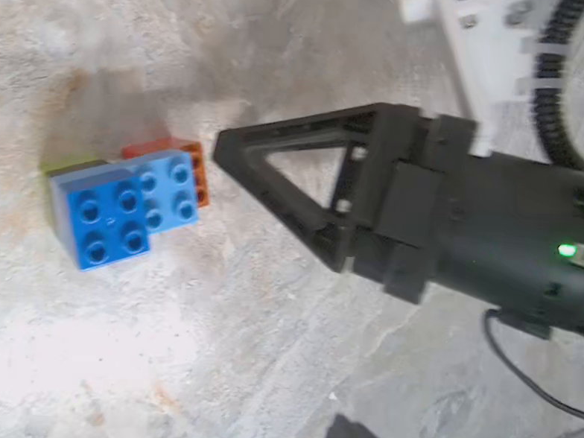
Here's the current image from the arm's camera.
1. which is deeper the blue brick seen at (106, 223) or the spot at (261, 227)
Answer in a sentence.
Given the blue brick seen at (106, 223) and the spot at (261, 227), the farther one from the lens is the spot at (261, 227).
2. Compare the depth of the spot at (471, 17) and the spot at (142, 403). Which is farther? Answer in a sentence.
Between the spot at (471, 17) and the spot at (142, 403), the more distant from the lens is the spot at (142, 403).
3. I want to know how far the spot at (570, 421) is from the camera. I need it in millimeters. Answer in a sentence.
The estimated depth of the spot at (570, 421) from the camera is 547 mm.
